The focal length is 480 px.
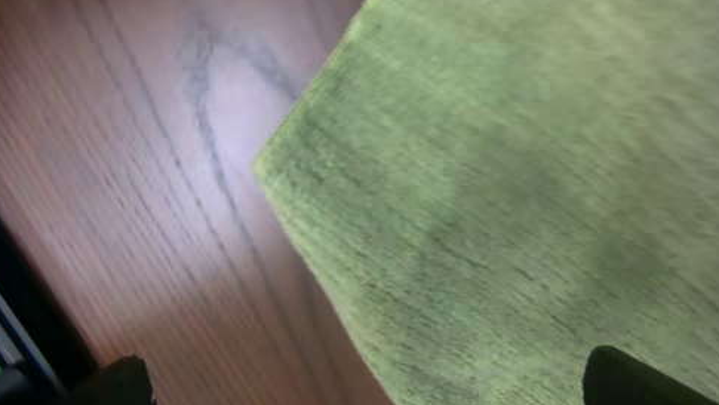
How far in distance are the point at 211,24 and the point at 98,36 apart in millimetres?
60

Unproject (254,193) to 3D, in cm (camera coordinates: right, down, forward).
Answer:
(-4.8, -0.4, 22.1)

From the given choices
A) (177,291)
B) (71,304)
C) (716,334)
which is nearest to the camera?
(716,334)

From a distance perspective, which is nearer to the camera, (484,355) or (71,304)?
(484,355)

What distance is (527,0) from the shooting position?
17.7 cm

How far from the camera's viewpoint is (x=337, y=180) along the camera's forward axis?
0.210 meters

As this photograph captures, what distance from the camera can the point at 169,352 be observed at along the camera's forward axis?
25.5 cm

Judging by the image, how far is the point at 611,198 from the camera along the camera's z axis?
18.5 centimetres

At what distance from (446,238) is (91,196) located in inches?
7.11

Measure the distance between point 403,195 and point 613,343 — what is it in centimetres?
10.6

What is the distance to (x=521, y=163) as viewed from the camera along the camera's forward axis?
0.190 metres

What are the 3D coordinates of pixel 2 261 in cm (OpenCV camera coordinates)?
(-19.7, 3.3, 26.1)

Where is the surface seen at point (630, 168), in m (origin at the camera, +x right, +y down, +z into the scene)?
(0.102, -0.013, 0.181)

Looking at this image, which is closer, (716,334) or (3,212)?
(716,334)

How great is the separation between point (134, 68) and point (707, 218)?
9.76 inches

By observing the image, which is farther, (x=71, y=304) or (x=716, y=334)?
(x=71, y=304)

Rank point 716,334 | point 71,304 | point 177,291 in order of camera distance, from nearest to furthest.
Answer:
point 716,334
point 177,291
point 71,304

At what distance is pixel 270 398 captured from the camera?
0.245 metres

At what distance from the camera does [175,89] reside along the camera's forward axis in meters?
0.220

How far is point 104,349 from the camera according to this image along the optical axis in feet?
0.875

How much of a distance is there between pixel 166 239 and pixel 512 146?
16.9 centimetres

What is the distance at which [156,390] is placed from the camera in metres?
0.264

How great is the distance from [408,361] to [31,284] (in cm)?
21.6
